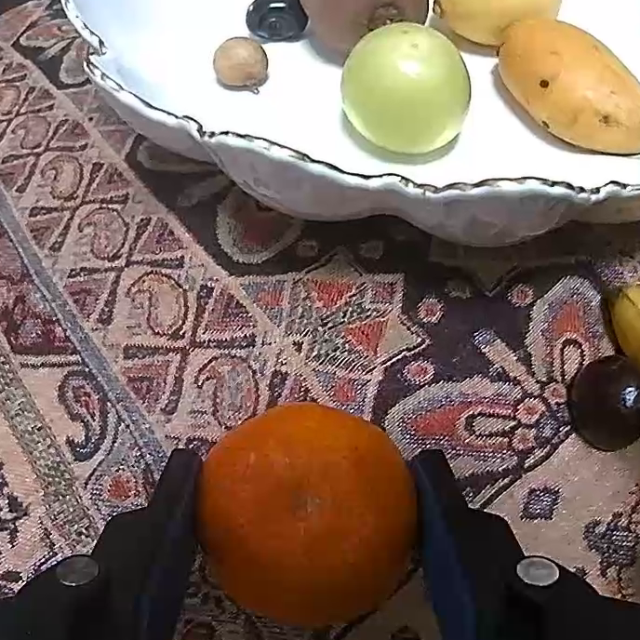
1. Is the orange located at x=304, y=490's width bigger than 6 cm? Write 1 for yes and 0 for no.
0
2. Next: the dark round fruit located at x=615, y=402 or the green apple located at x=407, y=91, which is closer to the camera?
the dark round fruit
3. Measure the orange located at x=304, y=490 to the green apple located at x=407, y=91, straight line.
14.0 cm
